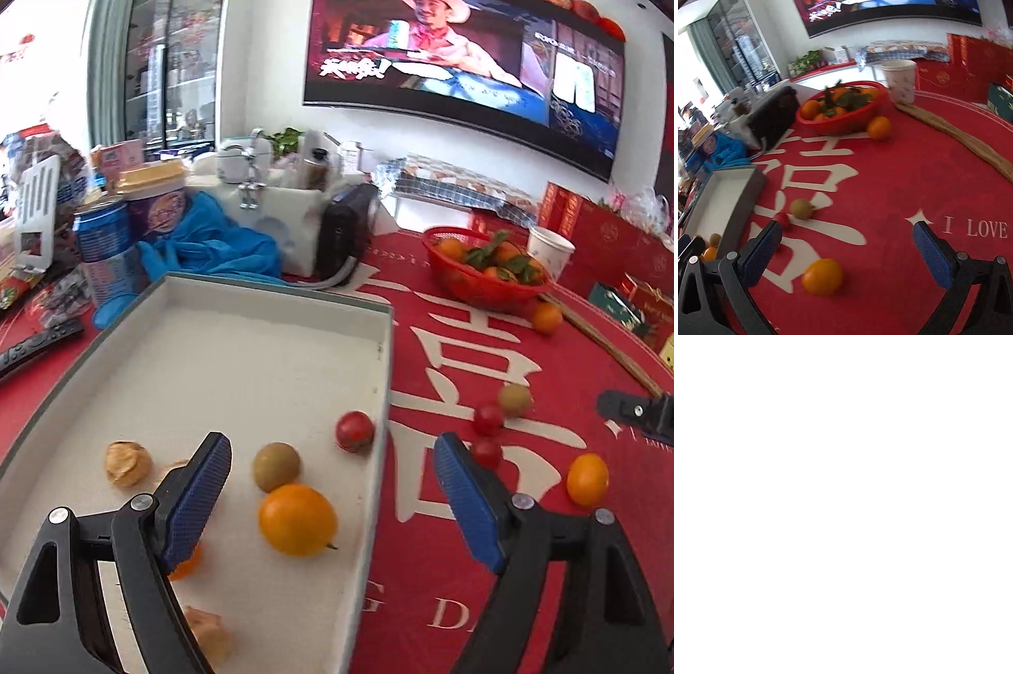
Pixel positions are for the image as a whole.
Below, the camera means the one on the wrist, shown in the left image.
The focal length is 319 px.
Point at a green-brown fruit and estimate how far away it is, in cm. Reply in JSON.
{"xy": [513, 399], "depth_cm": 20.3}
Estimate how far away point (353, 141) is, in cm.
149.6
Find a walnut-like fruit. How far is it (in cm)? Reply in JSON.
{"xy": [129, 463], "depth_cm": 13.6}
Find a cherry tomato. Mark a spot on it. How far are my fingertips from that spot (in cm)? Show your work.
Where the fingertips would meet: at (330, 436), depth ≈ 13.1 cm
Cherry tomato: at (356, 430), depth ≈ 17.5 cm
Ahead = object depth − fingertip depth = 17.5 − 13.1 = 4.4 cm
Right of the fingertips ≈ 1.4 cm
Down from the fingertips ≈ 0.8 cm
Total distance = √(ahead² + right² + down²) = √(4.4² + 1.4² + 0.8²) = 4.7 cm
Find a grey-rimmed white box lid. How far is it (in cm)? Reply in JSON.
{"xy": [236, 332], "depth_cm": 26.2}
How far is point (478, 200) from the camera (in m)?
1.31
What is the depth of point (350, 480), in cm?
17.2
